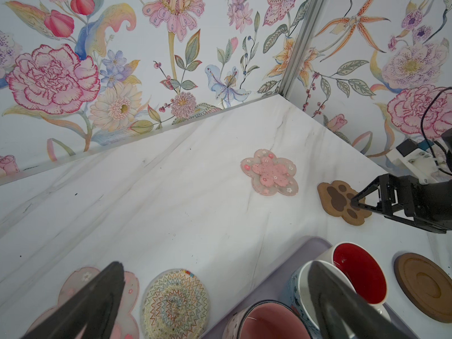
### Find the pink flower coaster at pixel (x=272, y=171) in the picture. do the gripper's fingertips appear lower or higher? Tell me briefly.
In the picture, the gripper's fingertips appear lower than the pink flower coaster at pixel (x=272, y=171).

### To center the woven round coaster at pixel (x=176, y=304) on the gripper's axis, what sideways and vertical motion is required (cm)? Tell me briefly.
You'd move 6.2 centimetres to the left and 23.8 centimetres down.

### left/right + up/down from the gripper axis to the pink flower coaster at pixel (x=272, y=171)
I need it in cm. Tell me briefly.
Move 15.7 centimetres to the right and 15.6 centimetres down.

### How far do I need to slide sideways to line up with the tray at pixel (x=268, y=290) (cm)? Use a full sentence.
Measured sideways from the fingers, the position of the tray at pixel (x=268, y=290) is 9.3 centimetres to the right.

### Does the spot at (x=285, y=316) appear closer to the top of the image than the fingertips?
No.

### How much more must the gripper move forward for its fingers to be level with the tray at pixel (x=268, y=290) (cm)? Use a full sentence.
To be level with the tray at pixel (x=268, y=290), the gripper must still advance 14.2 centimetres.

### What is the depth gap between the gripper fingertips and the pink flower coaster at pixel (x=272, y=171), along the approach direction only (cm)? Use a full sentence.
Ignoring sideways offset, the pink flower coaster at pixel (x=272, y=171) is ahead of the fingertips along the gripper's axis by 38.8 centimetres.

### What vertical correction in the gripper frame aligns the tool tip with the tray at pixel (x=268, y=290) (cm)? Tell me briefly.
You'd move 24.2 centimetres down.

